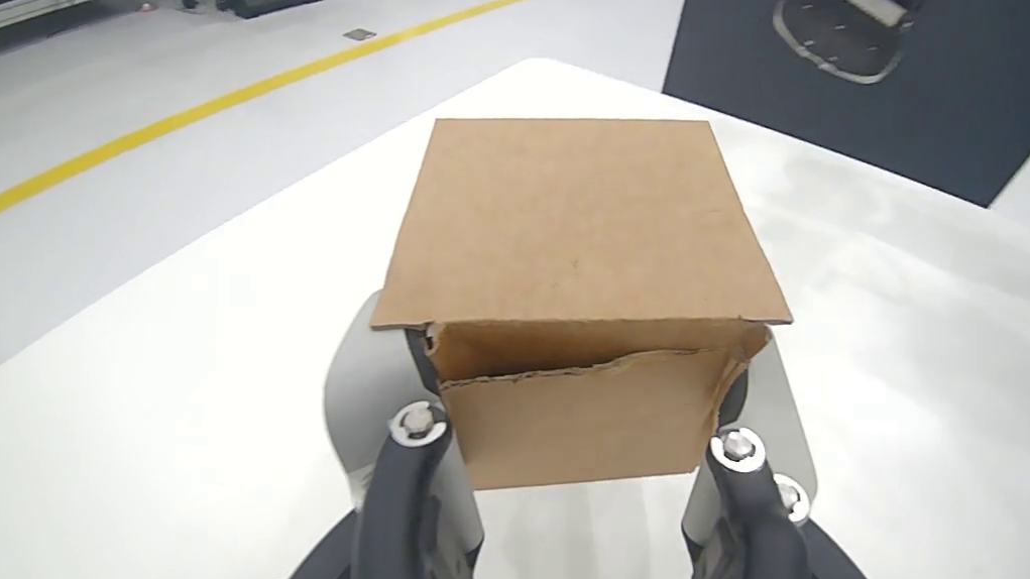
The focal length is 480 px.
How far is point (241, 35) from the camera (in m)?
2.072
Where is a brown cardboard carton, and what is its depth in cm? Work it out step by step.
Position in the image: (592, 287)
Opposite edges: (377, 304), (786, 304)
Size in the image = 786 − 377 = 409 px
Physical size ≈ 8.2 cm
Distance from the camera = focal length × physical size ÷ size in the image = 480 × 8.2 ÷ 409 = 9.6 cm
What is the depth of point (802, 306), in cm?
34.0
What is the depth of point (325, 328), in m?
0.274
